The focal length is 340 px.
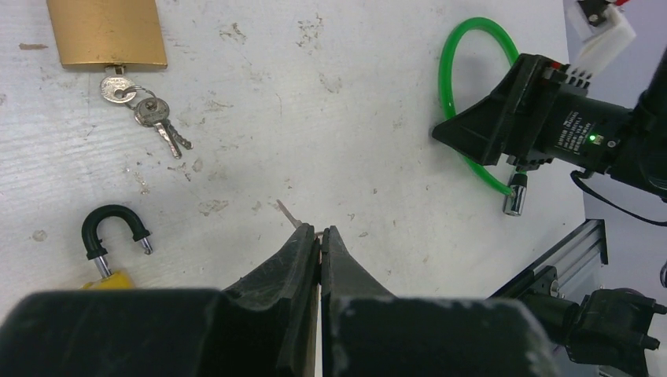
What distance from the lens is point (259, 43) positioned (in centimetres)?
27.2

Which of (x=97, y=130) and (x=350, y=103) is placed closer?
(x=97, y=130)

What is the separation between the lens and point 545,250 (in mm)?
544

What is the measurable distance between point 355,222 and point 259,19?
195 millimetres

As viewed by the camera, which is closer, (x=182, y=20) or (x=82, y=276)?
(x=82, y=276)

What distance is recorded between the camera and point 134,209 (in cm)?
22.6

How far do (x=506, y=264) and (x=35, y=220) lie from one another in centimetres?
51.5

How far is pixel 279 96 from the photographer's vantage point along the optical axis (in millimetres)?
282

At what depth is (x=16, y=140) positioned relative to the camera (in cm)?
19.2

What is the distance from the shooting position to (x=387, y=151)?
350mm

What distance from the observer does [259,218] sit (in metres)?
0.28

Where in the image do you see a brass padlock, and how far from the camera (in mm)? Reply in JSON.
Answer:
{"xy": [106, 31], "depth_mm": 203}

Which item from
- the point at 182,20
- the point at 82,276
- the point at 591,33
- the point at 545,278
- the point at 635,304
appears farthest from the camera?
the point at 545,278

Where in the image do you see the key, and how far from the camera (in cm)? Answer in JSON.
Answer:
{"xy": [287, 213], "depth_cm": 28.9}

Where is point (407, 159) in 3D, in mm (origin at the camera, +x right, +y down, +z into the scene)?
(82, -35, 366)

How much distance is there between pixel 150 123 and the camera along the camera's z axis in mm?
227

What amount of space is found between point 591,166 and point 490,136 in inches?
3.32

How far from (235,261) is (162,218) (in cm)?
6.3

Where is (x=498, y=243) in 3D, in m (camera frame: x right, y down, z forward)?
(0.230, 0.070, 0.467)
